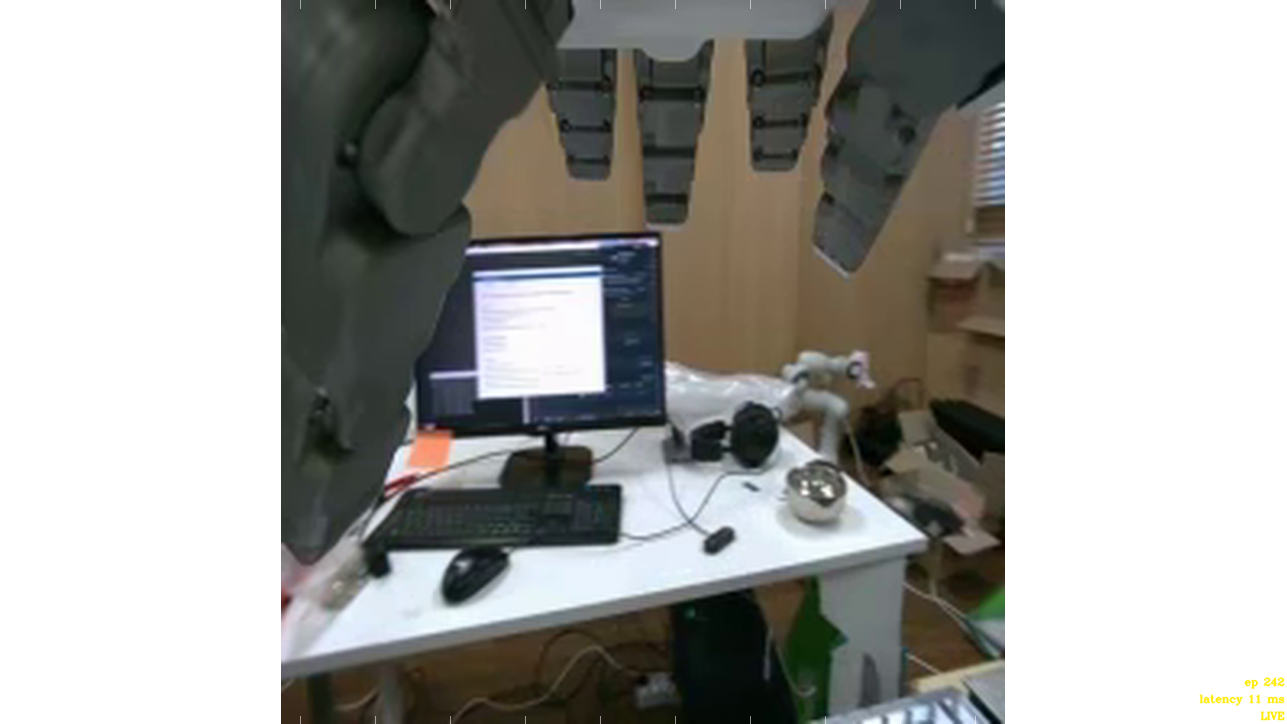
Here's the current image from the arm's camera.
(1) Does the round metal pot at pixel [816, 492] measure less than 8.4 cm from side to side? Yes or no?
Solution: no
